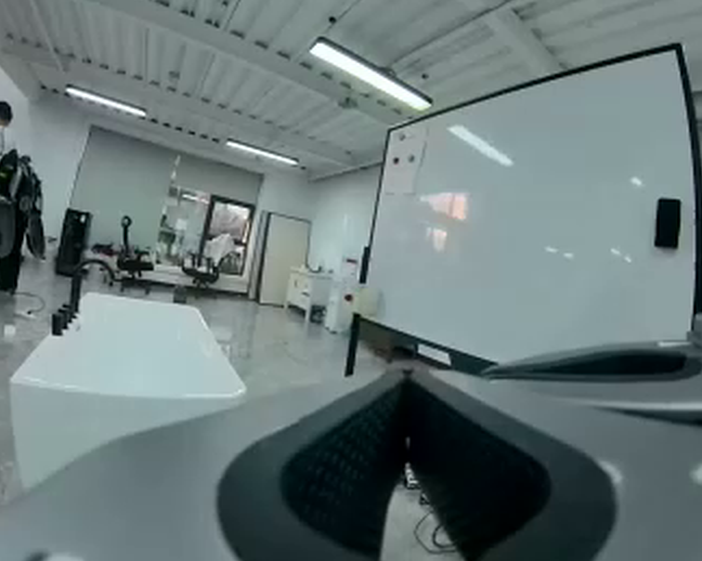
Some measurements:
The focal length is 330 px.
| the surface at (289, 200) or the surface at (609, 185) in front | the surface at (609, 185) |
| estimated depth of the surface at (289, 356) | 11.6 ft |
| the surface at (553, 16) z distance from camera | 4.8 ft |
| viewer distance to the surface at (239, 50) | 8.0 ft |
